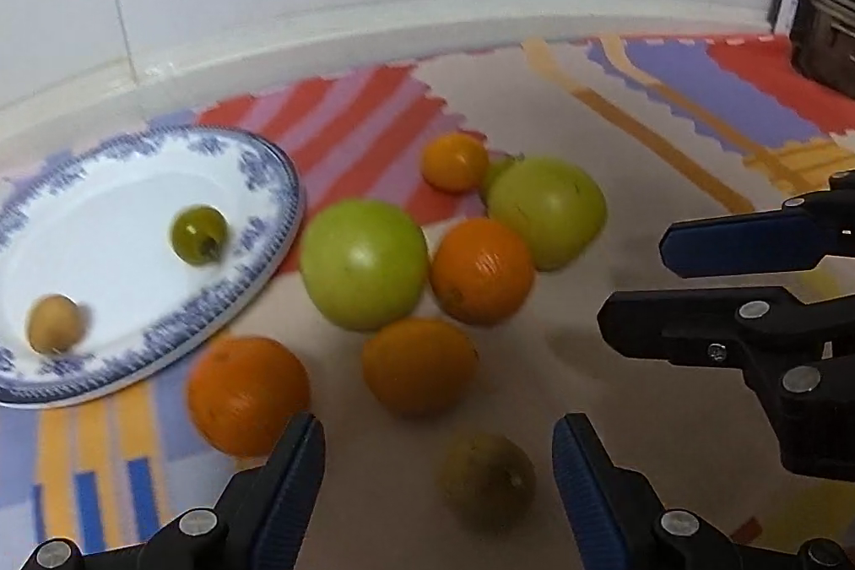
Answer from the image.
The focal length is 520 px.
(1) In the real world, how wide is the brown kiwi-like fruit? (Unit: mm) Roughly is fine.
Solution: roughly 29 mm
